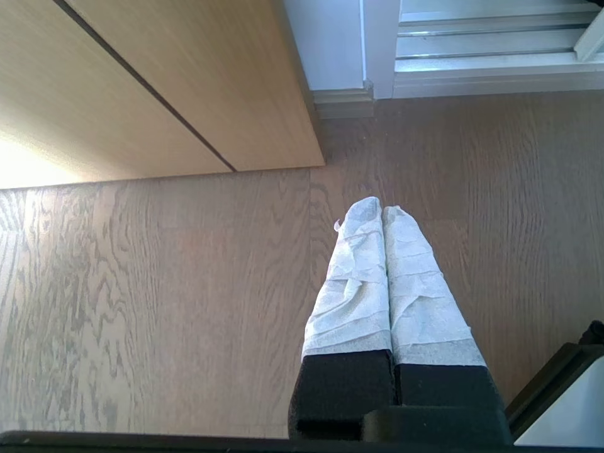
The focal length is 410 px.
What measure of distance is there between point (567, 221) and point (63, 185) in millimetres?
878

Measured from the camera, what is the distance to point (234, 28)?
0.37 meters

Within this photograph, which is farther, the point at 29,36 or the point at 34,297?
the point at 34,297

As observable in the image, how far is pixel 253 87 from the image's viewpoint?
18.15 inches

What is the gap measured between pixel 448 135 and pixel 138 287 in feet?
1.96

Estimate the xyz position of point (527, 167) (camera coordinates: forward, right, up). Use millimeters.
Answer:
(677, 387, 102)

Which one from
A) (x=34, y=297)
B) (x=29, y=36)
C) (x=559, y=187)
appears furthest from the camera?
(x=34, y=297)

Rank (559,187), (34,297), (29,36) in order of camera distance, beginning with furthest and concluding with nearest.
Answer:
(34,297), (559,187), (29,36)

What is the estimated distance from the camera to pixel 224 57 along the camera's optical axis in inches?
16.02

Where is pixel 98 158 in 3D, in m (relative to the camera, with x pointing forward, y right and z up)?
(0.650, -0.305, 0.102)

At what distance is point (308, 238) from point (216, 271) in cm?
16.5

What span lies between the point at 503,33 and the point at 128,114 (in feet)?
1.91

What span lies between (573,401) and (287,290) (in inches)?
17.00

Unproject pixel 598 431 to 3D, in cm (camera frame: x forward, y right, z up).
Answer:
(37.6, 29.1, -20.2)

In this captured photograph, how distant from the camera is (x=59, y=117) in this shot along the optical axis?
0.52m

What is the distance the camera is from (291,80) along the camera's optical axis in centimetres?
44.7

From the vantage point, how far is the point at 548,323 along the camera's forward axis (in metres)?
0.63

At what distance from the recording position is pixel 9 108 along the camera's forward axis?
0.50 metres

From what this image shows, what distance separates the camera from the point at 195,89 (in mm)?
464

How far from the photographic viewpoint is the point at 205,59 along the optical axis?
1.343 ft

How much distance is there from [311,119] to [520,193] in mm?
385

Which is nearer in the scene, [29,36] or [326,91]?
[29,36]
